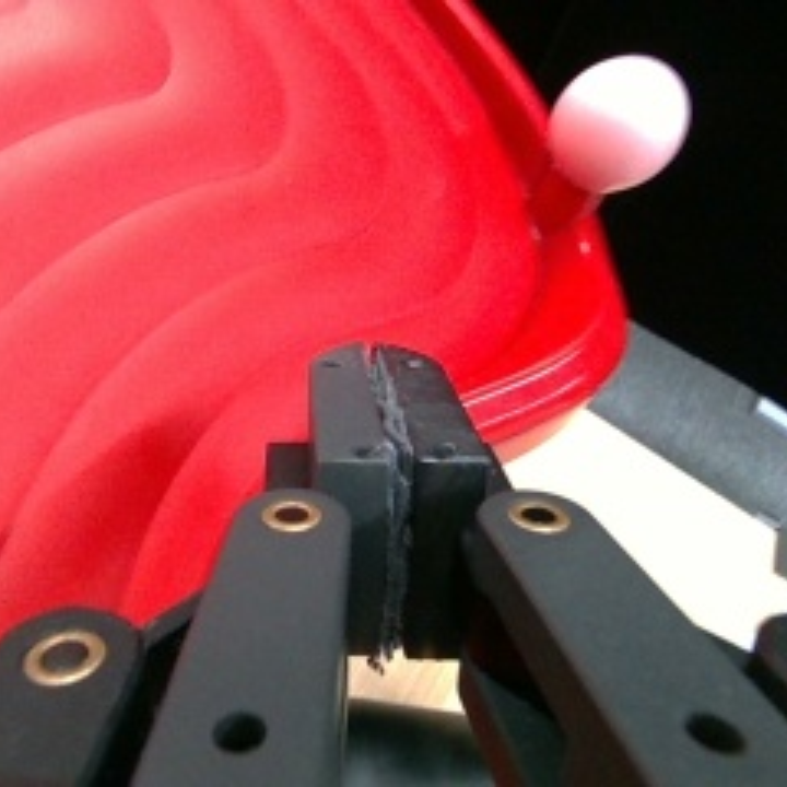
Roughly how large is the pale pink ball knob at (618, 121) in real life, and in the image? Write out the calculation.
Physical size: about 3.0 cm
Endpoints: (591, 67), (647, 178)
Apparent size = sqrt((647 - 591)^2 + (178 - 67)^2) = 124 px
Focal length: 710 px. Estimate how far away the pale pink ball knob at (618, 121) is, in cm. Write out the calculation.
Depth = focal length * physical size / apparent size = 710 * 3.0 / 124 = 17.2 cm
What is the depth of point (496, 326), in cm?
17.5
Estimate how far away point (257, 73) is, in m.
0.150
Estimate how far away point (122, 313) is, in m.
0.122
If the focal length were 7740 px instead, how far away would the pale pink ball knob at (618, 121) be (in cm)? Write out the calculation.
Depth = focal length * physical size / apparent size = 7740 * 3.0 / 124 = 187.3 cm
